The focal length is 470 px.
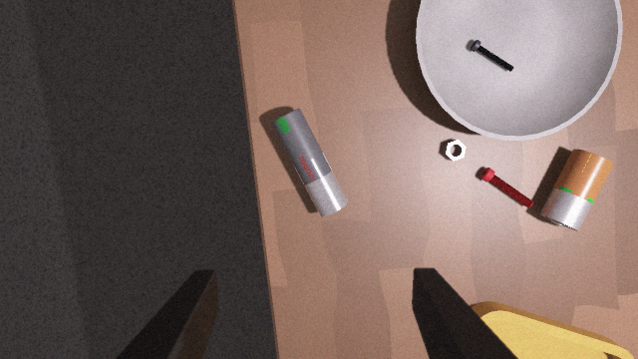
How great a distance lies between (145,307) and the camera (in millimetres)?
1276

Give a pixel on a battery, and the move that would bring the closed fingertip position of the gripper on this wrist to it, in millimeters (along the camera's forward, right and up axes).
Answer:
(310, 163), offset (145, -4, 46)

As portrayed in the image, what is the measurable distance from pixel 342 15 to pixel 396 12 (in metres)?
0.04

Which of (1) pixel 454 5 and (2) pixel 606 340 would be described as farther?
(2) pixel 606 340

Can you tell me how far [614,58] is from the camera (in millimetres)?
297

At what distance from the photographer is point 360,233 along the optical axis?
0.33 meters

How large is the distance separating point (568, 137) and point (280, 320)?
239 millimetres

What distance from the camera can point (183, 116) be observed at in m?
1.23

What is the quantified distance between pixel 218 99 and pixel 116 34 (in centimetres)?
30.0

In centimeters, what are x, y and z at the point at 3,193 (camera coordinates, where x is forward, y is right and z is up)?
(121.9, -81.7, -3.7)

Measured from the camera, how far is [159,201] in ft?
4.09

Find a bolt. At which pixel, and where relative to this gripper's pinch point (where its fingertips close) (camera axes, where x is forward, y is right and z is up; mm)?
(504, 186), offset (169, 129, 30)

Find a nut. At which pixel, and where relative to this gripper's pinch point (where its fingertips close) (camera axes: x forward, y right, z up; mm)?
[460, 152], offset (167, 98, 54)

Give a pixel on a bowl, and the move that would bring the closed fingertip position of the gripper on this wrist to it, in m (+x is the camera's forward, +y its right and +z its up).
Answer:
[539,51], offset (0.163, 0.150, 0.122)

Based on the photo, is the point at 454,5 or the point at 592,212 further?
the point at 592,212

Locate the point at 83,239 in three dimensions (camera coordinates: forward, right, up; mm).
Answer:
(1245, -623, -159)

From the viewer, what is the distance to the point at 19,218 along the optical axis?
122.8 centimetres

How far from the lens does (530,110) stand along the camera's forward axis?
1.031 ft

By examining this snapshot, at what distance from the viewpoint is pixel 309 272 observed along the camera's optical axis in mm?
328

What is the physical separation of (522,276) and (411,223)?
0.300 feet

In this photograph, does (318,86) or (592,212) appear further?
(592,212)
